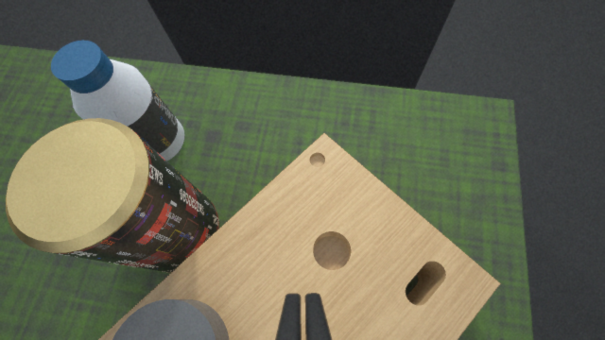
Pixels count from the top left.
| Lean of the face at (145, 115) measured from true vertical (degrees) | 0 |
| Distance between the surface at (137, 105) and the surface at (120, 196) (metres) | 0.102 |
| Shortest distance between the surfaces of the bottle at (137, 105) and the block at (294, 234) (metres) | 0.098 |
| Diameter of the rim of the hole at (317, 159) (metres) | 0.011 |
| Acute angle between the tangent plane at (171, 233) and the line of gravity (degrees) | 0 |
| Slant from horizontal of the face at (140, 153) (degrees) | 46 |
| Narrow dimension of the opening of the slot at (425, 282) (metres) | 0.013 |
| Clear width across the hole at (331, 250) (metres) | 0.023 |
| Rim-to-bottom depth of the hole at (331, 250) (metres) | 0.016 |
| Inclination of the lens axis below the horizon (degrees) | 68 |
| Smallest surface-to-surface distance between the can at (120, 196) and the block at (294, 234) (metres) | 0.009 |
